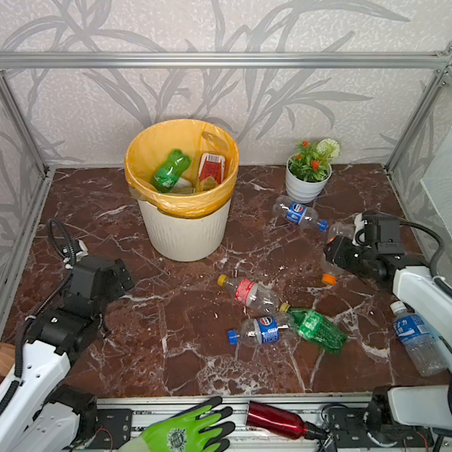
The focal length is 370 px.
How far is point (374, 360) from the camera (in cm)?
84.3
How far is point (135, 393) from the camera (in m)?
0.799
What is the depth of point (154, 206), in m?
0.814
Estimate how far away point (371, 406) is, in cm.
68.7
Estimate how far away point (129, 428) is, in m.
0.747
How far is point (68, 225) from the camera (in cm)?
108.1
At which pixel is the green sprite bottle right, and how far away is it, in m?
(318, 328), 0.867 m
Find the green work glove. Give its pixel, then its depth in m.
(192, 434), 0.731 m
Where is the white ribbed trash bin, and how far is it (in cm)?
(175, 238), 90.4 cm
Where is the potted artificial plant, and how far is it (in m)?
(309, 170), 1.036 m
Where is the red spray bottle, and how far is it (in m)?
(263, 417), 0.726 m
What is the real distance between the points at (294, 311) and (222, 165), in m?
0.402
